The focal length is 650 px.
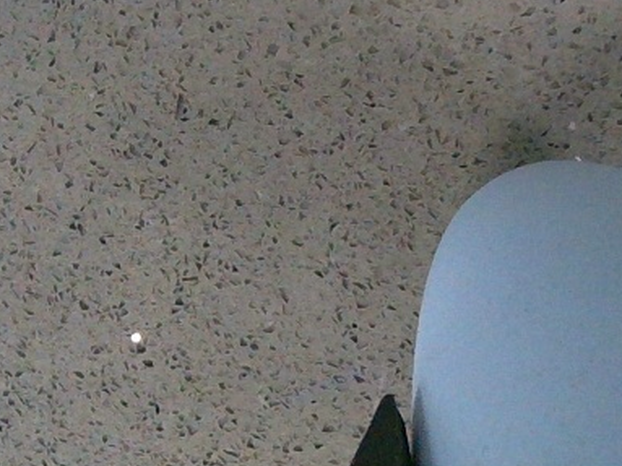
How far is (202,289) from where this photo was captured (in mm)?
191

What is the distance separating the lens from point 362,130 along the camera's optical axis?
0.594 feet

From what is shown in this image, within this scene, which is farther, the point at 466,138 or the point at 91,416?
the point at 91,416

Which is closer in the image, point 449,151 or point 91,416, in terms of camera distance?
point 449,151

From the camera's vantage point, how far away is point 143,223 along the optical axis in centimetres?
19.3

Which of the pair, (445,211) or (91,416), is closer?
(445,211)

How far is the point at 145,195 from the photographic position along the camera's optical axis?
0.630 ft

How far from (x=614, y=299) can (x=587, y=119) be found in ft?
0.370

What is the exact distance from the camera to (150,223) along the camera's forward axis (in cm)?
19.2

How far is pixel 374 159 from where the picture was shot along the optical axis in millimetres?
181

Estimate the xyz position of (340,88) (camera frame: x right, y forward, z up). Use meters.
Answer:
(0.008, 0.181, 0.039)

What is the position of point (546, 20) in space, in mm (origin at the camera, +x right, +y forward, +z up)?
(62, 171, 56)

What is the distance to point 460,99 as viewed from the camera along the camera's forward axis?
17.6 cm

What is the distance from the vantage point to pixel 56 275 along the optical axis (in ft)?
0.649

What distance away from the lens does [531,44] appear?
17.2 centimetres

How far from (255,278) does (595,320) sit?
0.128 m

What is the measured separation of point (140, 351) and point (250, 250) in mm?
46

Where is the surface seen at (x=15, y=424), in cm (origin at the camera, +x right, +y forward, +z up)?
(-9.3, 20.4, -6.0)

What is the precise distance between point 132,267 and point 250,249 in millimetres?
36

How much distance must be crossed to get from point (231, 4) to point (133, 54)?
31 mm
